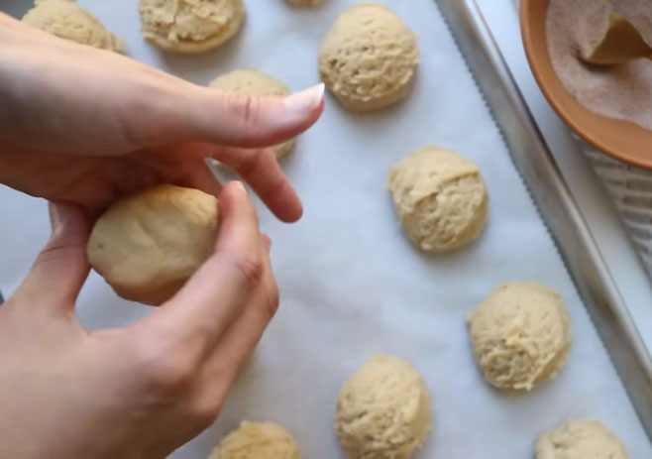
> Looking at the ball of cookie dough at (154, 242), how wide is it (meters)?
About 0.049 m.
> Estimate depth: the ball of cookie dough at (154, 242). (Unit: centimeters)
About 38.9 cm.
